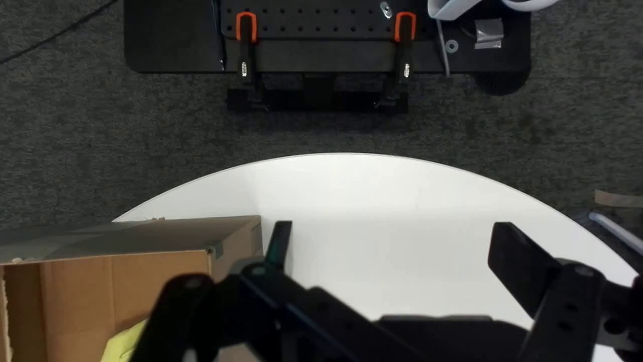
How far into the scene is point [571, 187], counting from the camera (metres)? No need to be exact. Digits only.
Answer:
1.4
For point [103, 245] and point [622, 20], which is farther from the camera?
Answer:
point [622, 20]
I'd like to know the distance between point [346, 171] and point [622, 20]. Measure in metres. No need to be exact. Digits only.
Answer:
1.4
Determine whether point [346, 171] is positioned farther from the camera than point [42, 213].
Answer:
no
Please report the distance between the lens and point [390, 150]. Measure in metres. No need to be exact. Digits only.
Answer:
1.4
